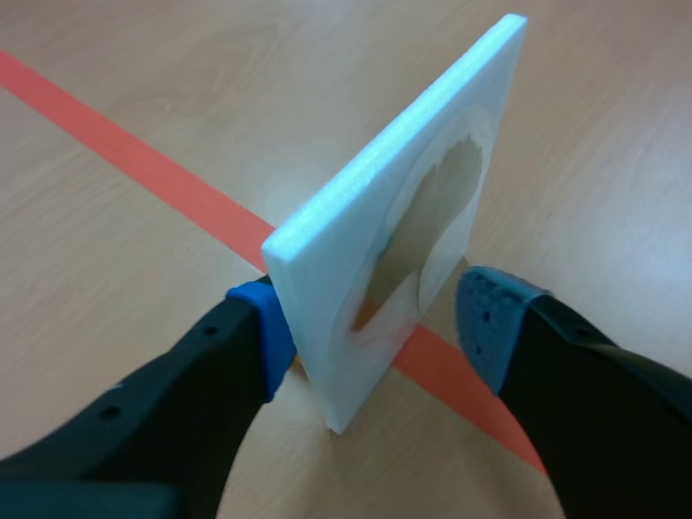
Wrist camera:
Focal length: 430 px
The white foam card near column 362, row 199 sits 0.081 metres from the camera.
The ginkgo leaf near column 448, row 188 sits 0.122 metres from the camera.
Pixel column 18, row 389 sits 0.155 metres from the camera.
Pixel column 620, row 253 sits 0.167 metres from the camera.
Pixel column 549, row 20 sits 0.239 metres from the camera.
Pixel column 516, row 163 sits 0.191 metres from the camera.
